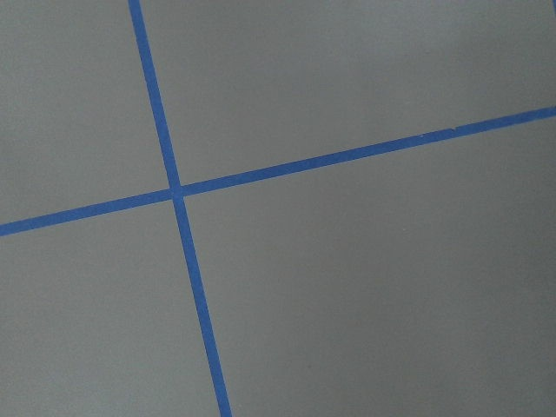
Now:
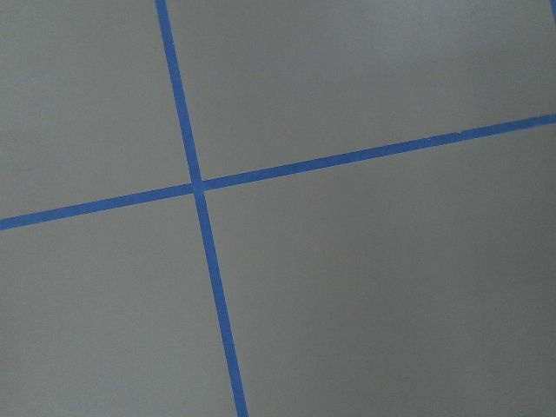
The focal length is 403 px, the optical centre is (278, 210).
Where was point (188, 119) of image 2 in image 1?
[165, 120]
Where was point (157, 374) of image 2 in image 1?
[139, 390]
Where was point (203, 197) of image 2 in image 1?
[183, 203]
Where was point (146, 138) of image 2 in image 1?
[120, 141]
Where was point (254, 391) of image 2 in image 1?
[240, 405]
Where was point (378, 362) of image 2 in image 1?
[370, 372]
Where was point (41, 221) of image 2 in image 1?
[11, 232]
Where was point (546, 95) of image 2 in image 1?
[546, 87]
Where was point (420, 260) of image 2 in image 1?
[413, 264]
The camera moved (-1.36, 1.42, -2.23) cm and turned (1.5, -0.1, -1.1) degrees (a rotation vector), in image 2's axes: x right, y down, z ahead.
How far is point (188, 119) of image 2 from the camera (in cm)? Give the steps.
In image 1: (165, 120)
Lens distortion: small
Corrected for the turn = (165, 120) rotated by (-1.5, 0.1, 1.1) degrees = (168, 129)
Disparity in x = 168 - 188 = -20 px
Pixels from centre = 168 - 278 = -110 px
Depth = (focal length * move right - pixels from centre * move ahead) / disparity = (403 * (-1.36) - (-110) * (-2.23)) / (-20) = (-548.08 - 245.3) / (-20) = -793.38 / (-20) = 39.7 cm
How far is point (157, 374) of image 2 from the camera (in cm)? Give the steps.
In image 1: (139, 390)
Lens distortion: small
Corrected for the turn = (139, 390) rotated by (-1.5, 0.1, 1.1) degrees = (135, 400)
Disparity in y = 400 - 374 = 26 px
Pixels from centre = 400 - 210 = 190 px
Depth = (focal length * move down - pixels from centre * move ahead) / disparity = (403 * 1.42 - 190 * (-2.23)) / 26 = (572.26 - (-423.7)) / 26 = 995.96 / 26 = 38.3 cm
